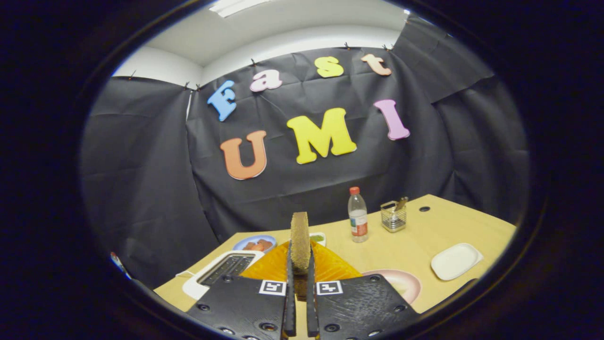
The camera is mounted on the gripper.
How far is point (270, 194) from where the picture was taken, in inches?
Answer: Approximately 33.4 inches
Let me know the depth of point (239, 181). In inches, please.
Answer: Approximately 33.8 inches
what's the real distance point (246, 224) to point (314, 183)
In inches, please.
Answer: Approximately 20.0 inches
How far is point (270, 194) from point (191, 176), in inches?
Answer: Approximately 22.7 inches
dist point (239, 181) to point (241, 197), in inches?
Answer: Approximately 4.3 inches
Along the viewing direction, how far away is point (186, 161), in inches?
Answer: Approximately 31.0 inches
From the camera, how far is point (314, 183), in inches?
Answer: Approximately 33.4 inches
